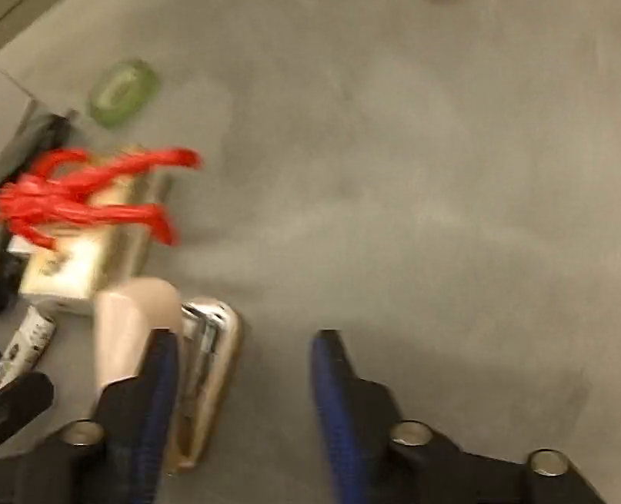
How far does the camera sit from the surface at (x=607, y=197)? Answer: Somewhere near 13.1 centimeters.
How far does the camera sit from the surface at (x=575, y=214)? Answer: Somewhere near 13.4 centimeters.
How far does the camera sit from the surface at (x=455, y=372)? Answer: Somewhere near 13.1 centimeters.
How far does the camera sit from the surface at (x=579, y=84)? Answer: Somewhere near 15.1 centimeters.
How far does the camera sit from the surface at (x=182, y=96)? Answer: Somewhere near 24.7 centimeters.
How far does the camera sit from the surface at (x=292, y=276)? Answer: Somewhere near 16.8 centimeters.
